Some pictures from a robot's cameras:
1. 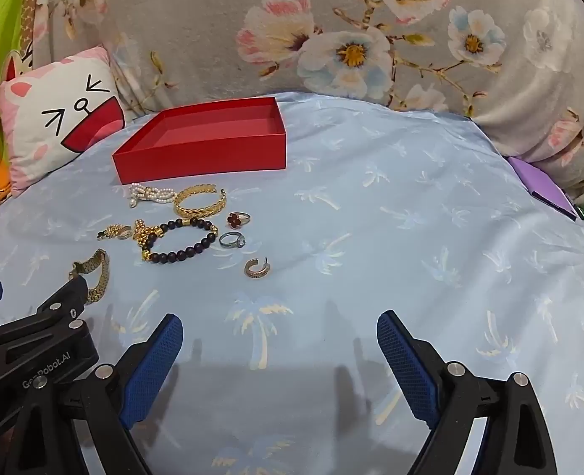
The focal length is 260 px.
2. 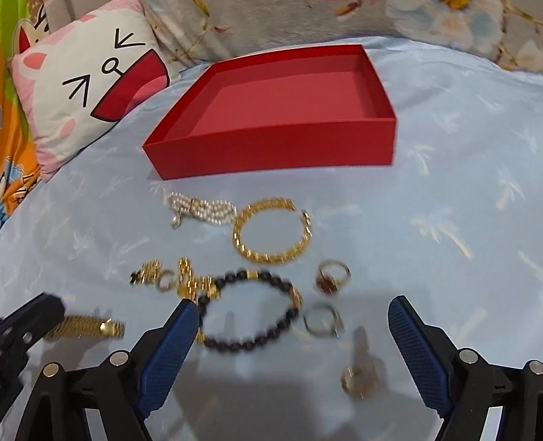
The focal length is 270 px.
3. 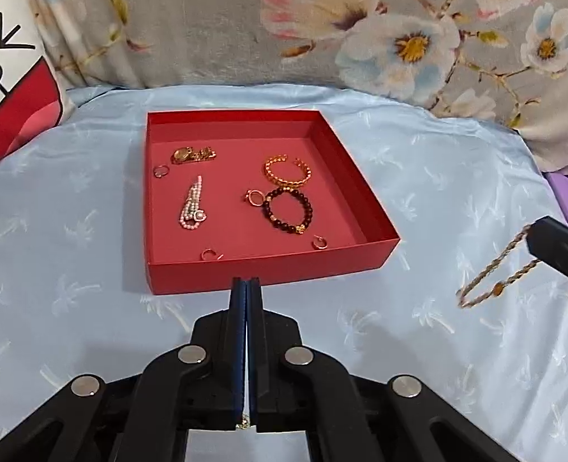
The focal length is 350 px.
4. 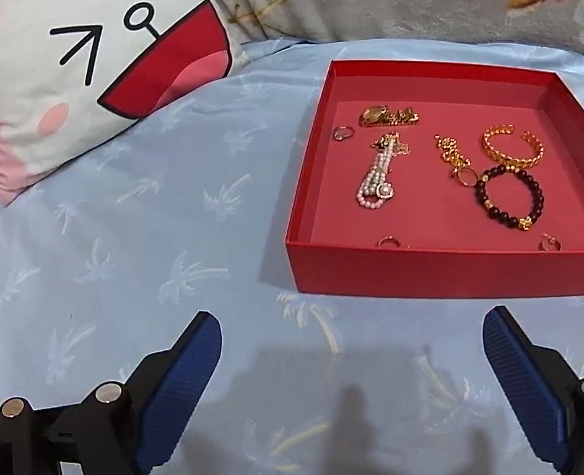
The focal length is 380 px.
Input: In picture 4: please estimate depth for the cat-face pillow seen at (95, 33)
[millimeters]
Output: It's 333 mm away.
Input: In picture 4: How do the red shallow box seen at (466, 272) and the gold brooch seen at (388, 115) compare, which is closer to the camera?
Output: The red shallow box is closest.
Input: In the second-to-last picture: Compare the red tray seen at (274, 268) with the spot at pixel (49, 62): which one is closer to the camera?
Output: The red tray seen at (274, 268), I think.
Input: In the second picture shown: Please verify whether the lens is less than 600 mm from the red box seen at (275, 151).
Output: Yes.
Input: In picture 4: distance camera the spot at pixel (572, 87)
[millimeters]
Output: The camera is 320 mm from the spot at pixel (572, 87).
